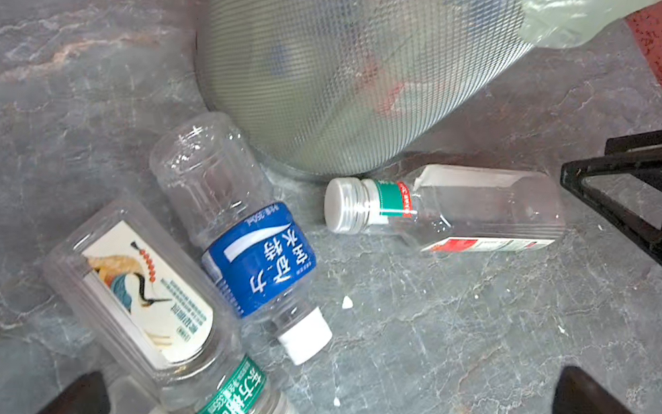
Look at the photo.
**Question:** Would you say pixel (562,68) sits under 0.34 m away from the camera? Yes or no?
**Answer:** no

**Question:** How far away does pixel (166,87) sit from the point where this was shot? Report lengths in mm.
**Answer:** 360 mm

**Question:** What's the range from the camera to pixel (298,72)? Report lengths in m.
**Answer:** 0.278 m

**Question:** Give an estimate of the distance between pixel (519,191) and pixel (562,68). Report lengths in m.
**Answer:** 0.305 m

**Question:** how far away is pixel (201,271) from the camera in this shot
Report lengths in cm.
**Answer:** 27.3 cm

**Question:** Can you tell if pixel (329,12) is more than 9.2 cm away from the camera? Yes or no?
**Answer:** yes

